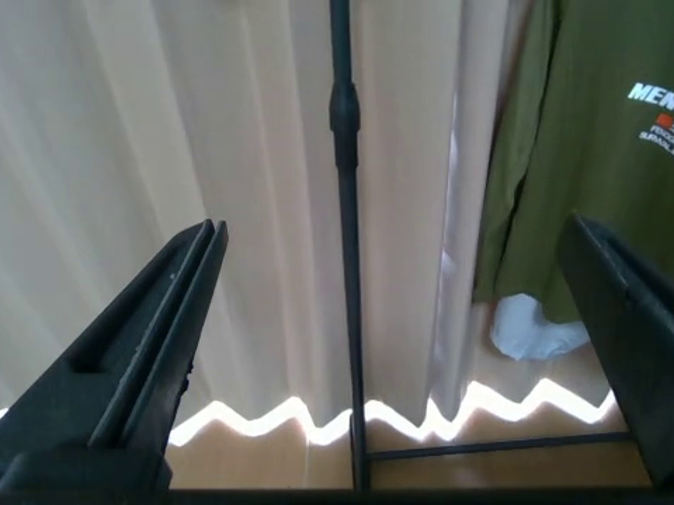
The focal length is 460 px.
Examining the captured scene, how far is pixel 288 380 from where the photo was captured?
1153 mm

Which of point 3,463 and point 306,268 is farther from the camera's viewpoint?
point 306,268

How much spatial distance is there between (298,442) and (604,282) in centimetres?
114.4

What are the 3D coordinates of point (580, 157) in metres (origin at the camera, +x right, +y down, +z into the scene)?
(0.336, -0.131, 0.624)

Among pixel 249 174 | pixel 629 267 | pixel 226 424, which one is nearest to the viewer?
pixel 629 267

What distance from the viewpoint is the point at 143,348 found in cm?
10.7

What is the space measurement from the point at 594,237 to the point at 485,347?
3.082 ft

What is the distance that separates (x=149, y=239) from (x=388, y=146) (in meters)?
0.481

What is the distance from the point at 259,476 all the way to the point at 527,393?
0.681 meters

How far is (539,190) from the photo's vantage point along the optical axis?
68.3 cm

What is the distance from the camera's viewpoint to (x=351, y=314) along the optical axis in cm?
68.9

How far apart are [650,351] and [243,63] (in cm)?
68.1

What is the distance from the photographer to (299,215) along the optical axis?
0.808 metres

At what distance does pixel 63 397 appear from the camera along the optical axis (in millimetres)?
94

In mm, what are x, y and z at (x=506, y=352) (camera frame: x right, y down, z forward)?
(344, 204, 926)

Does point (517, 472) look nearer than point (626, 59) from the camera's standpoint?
No

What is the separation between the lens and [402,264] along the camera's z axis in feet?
2.892

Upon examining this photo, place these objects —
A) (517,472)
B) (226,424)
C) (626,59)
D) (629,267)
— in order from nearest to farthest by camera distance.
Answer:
(629,267)
(626,59)
(517,472)
(226,424)

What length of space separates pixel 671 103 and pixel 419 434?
894 millimetres

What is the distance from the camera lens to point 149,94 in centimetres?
68.3

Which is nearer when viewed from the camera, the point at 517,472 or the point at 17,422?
the point at 17,422

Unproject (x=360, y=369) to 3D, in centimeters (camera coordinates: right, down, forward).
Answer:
(3.9, 19.3, 76.3)

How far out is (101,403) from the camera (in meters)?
0.093
